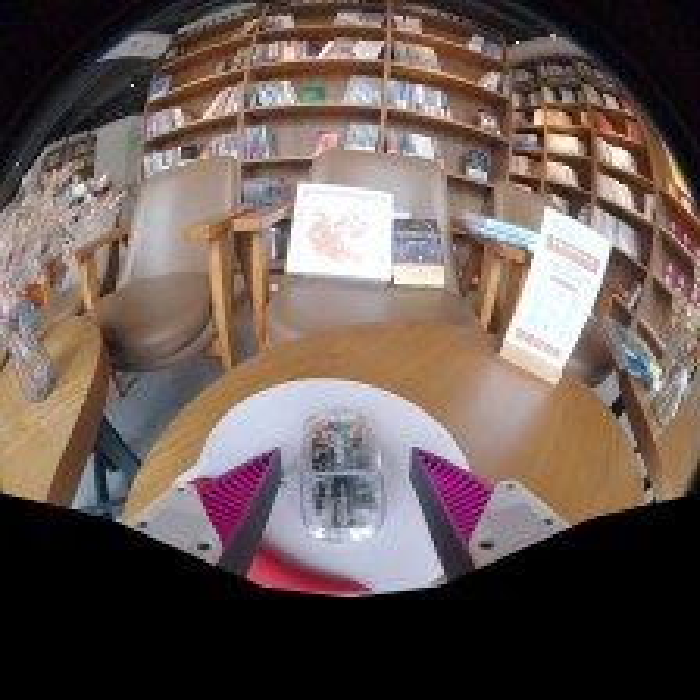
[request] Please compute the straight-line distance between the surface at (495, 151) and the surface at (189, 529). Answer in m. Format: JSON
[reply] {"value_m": 2.319}
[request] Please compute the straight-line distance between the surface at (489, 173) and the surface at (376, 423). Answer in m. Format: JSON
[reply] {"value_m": 2.187}
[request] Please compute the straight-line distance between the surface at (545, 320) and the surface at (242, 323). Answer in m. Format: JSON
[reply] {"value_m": 1.065}
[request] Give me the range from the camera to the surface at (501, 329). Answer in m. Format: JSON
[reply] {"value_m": 0.714}
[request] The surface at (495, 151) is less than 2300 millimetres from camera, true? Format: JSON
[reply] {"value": true}
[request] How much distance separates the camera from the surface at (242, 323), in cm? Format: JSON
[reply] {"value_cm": 108.5}
